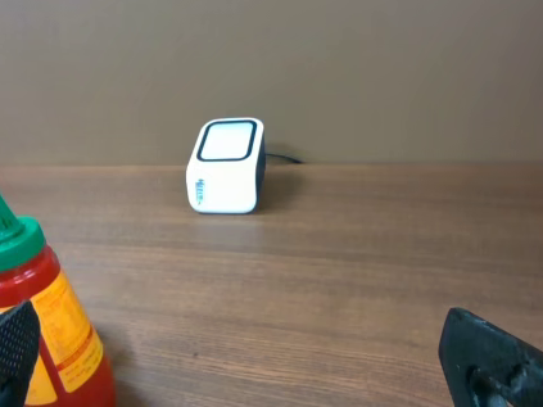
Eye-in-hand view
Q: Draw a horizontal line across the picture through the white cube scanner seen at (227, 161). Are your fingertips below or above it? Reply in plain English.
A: The fingertips appear below the white cube scanner seen at (227, 161) in the picture.
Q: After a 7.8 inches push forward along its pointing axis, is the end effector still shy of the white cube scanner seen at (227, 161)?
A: Yes
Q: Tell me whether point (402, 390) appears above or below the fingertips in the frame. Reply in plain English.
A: In the frame, point (402, 390) is below the fingertips.
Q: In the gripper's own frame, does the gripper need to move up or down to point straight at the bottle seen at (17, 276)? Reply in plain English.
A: To aim directly at the bottle seen at (17, 276), the end effector must shift, in its own frame, down.
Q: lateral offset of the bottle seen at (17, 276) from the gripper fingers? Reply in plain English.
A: About 4.7 inches to the left, I think.
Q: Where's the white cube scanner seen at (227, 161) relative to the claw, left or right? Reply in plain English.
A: From what I can see, left.
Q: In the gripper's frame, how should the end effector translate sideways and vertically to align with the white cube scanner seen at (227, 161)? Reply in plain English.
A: The gripper should go 0.7 inches to the left and 5.1 inches down.
